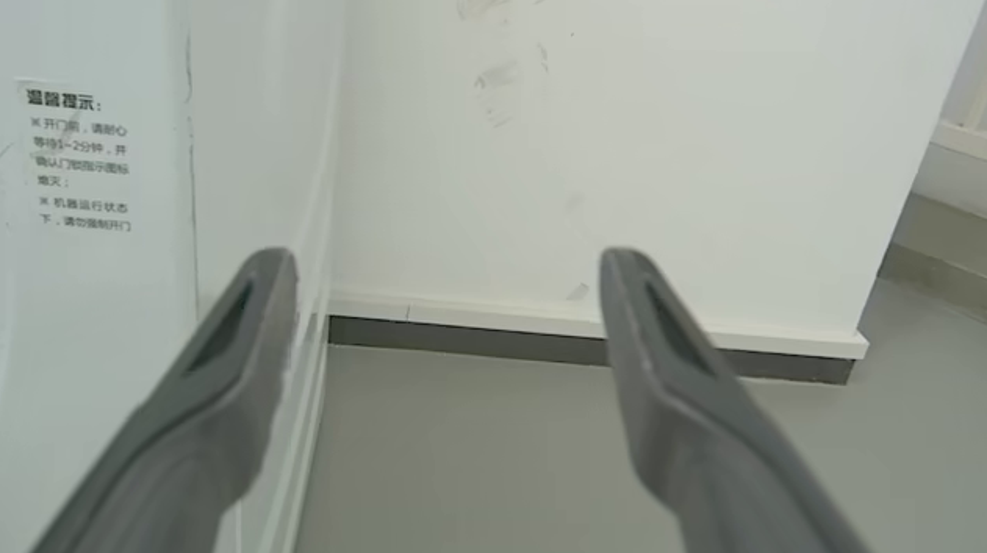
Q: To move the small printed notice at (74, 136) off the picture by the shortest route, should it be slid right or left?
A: Left
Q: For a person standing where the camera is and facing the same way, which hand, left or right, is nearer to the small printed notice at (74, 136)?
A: Left
